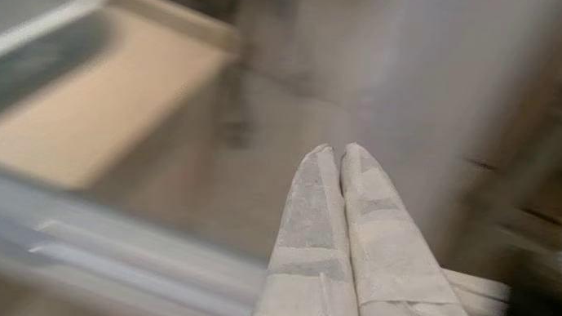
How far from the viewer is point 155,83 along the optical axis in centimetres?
63.9

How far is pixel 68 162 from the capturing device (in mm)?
504

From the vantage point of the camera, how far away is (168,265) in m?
0.361

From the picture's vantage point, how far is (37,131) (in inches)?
20.95

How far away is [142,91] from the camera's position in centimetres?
62.4

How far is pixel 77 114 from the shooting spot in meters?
0.571

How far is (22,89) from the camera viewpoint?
57.2 centimetres

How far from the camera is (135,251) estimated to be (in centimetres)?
36.2

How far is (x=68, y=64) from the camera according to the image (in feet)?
2.085

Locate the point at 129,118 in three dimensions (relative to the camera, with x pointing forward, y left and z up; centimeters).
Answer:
(58.8, 16.5, 4.2)
